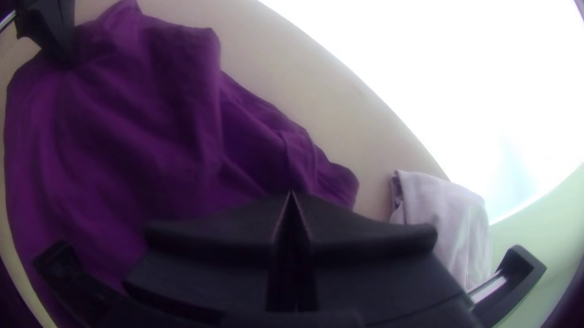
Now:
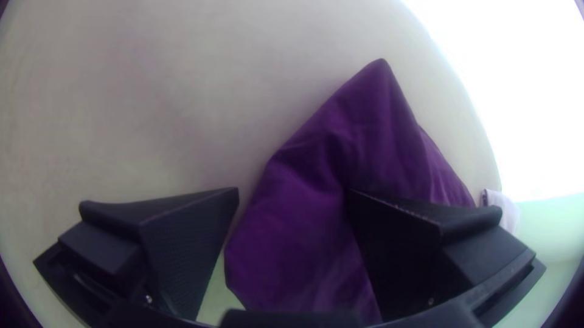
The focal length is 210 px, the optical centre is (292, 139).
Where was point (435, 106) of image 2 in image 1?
[254, 57]
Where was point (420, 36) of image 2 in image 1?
[268, 22]
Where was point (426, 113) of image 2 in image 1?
[232, 57]
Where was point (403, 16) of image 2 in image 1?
[251, 11]
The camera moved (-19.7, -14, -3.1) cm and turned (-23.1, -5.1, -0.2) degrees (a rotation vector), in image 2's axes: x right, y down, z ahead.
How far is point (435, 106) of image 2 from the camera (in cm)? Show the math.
Same point in image 1: (254, 57)
Lens distortion: too large to triangulate
Depth by eye ≈ 20.7 cm
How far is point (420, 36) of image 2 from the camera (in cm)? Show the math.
Same point in image 1: (268, 22)
Lens distortion: too large to triangulate
Depth by eye ≈ 23.0 cm
